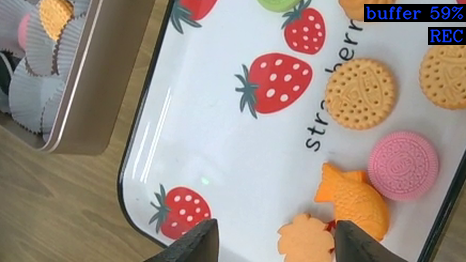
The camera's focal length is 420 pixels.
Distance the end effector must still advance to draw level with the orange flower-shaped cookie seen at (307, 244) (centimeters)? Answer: About 6.6 cm
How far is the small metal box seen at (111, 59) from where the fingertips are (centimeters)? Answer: About 28.5 cm
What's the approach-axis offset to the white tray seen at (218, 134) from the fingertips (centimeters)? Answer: About 16.2 cm
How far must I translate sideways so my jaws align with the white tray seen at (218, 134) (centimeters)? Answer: 4.6 cm to the left
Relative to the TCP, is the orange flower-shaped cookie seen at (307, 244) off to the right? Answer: Yes
